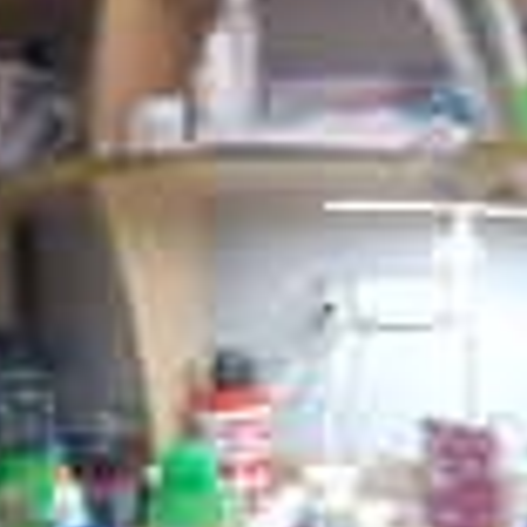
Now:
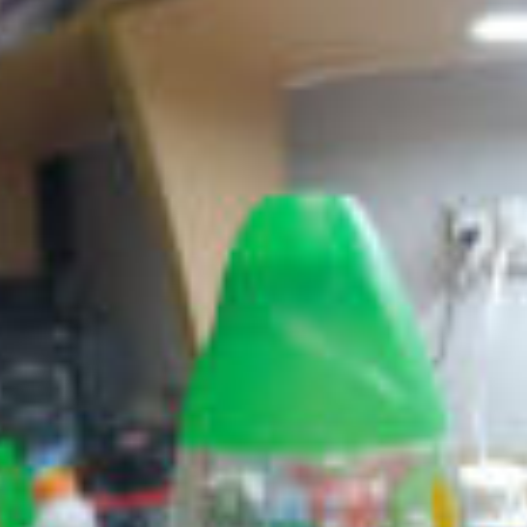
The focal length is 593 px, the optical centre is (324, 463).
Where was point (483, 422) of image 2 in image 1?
[332, 435]
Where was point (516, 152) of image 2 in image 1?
[374, 237]
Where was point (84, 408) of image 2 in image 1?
[63, 420]
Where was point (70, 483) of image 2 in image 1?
[66, 474]
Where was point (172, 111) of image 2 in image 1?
[133, 234]
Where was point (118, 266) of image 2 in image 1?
[75, 305]
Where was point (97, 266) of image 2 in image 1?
[58, 303]
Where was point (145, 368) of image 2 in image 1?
[94, 384]
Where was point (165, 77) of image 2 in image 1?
[130, 211]
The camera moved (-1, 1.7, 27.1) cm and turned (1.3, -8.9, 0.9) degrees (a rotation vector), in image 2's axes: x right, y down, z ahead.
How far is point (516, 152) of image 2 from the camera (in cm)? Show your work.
In image 1: (374, 237)
Lens distortion: too large to triangulate
Depth by eye: about 55.5 cm
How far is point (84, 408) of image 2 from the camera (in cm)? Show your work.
In image 1: (63, 420)
Lens distortion: too large to triangulate
Depth by eye: about 52.7 cm
